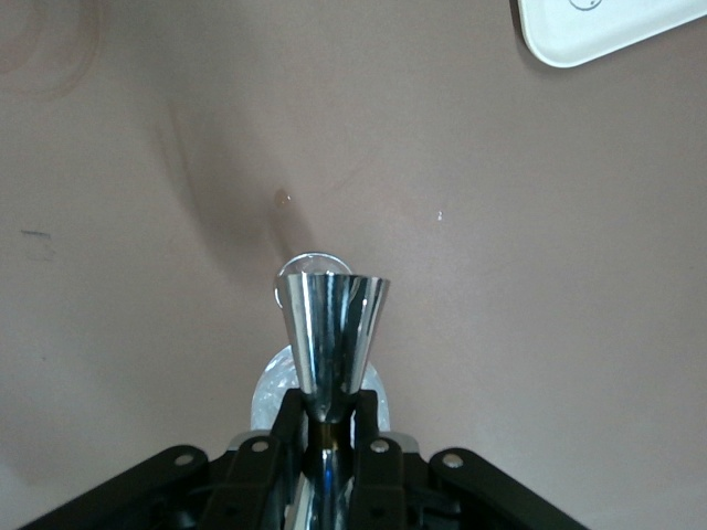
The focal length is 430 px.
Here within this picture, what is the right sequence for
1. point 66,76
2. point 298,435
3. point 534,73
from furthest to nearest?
point 534,73, point 66,76, point 298,435

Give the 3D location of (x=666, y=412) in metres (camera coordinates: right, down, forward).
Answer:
(0.360, 0.166, 0.494)

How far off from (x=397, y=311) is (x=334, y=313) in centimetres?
25.5

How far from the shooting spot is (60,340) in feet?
1.204

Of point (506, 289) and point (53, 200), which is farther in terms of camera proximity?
point (506, 289)

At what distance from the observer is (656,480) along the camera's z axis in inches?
21.76

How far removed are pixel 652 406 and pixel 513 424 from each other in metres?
0.165

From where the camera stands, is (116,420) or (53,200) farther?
(116,420)

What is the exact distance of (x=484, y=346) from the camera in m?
0.419

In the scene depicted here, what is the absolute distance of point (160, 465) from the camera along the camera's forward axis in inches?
4.27

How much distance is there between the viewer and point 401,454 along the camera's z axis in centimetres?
11.6

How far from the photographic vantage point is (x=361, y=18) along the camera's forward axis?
11.07 inches

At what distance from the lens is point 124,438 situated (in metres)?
0.426

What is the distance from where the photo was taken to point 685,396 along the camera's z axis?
48.5 cm

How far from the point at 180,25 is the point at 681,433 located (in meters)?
0.663

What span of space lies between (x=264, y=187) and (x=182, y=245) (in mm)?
82

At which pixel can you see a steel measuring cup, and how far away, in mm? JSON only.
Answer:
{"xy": [329, 327], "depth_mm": 140}

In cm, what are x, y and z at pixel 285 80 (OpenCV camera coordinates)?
(-4.9, -13.1, 29.4)
